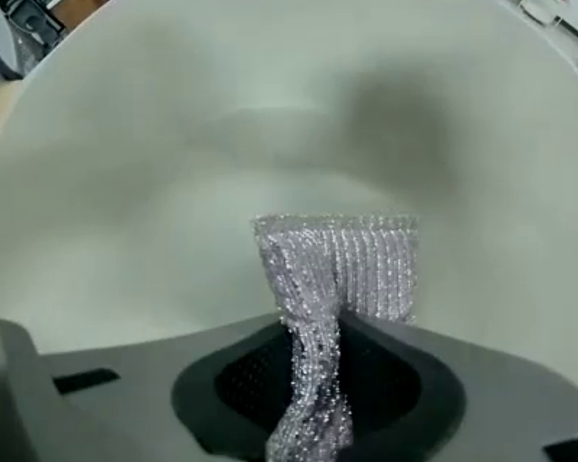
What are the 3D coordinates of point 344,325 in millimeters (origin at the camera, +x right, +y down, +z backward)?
(24, 45, -97)

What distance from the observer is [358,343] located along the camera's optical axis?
86 millimetres

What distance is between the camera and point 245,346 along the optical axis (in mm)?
76

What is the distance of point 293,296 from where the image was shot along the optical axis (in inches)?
3.97

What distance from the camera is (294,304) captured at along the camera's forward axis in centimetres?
10.0

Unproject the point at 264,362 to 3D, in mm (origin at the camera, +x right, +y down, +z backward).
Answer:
(-11, 51, -81)

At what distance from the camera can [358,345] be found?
0.086 meters

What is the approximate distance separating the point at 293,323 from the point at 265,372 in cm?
2.5

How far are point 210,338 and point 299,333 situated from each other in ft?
0.128

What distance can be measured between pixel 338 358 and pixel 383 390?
29 millimetres

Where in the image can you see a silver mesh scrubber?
[338,268]

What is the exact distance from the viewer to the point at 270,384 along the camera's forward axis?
87 mm

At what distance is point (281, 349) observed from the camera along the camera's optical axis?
9.1 cm

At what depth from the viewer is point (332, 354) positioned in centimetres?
9.8
